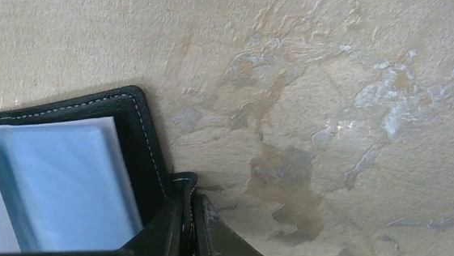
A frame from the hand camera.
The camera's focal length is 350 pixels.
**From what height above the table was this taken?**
132 millimeters

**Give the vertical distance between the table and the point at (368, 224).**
0 millimeters

